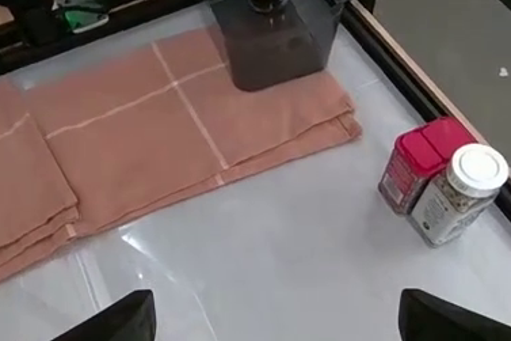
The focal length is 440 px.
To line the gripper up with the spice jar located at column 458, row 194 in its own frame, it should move 6.7 inches to the right and 1.7 inches down.
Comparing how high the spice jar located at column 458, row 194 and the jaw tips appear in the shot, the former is higher.
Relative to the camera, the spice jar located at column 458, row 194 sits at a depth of 14.4 inches.
